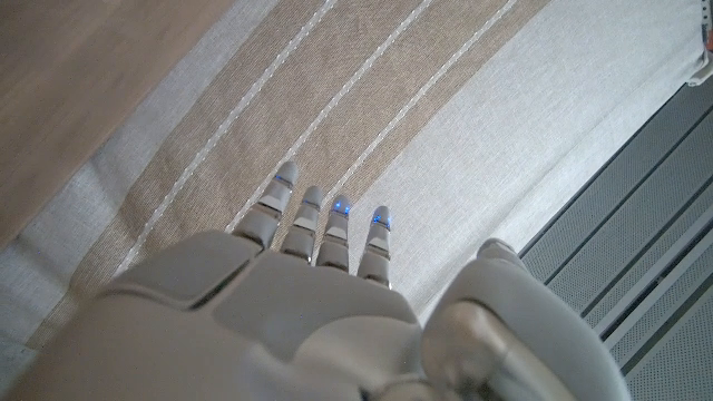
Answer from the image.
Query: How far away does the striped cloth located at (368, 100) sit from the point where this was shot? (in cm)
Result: 46.0
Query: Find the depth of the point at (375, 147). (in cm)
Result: 48.8
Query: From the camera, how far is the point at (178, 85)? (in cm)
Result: 38.8
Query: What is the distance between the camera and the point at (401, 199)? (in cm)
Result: 53.2
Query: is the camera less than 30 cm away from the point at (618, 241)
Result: No
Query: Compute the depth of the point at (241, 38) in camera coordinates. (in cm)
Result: 39.1
